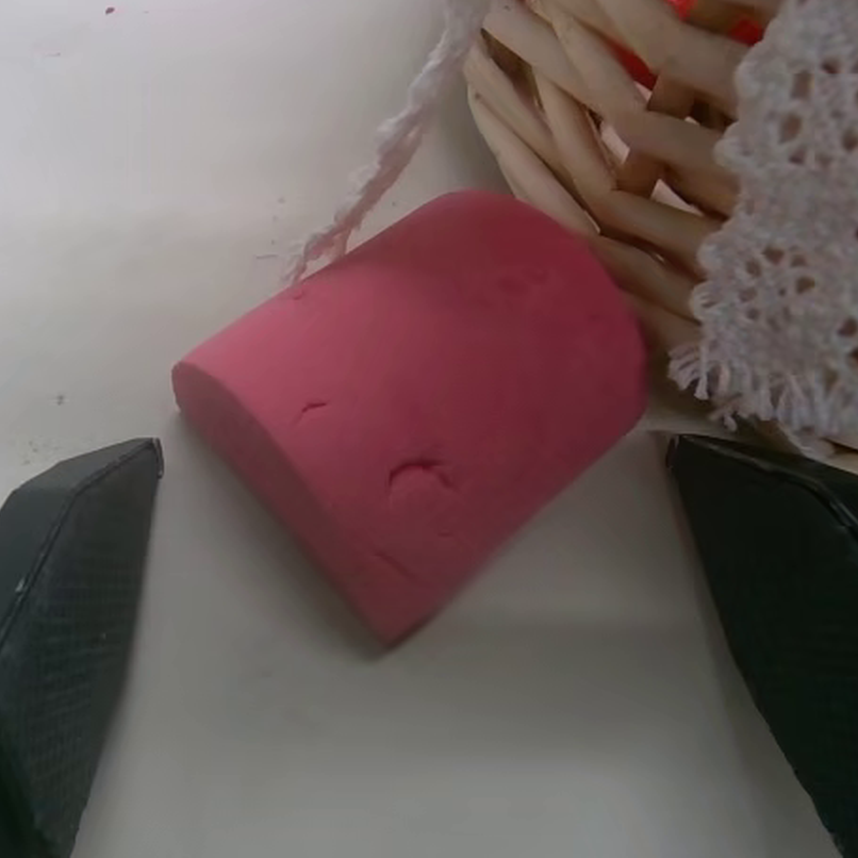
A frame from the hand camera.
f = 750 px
In the real world, how wide is the pink block near (427, 408)? Answer in a sentence.
Answer: My estimate is 5 centimetres.
Guess how far the pink block near (427, 408) is from the lens. Answer in a sentence.
Answer: The camera is 8 centimetres from the pink block near (427, 408).
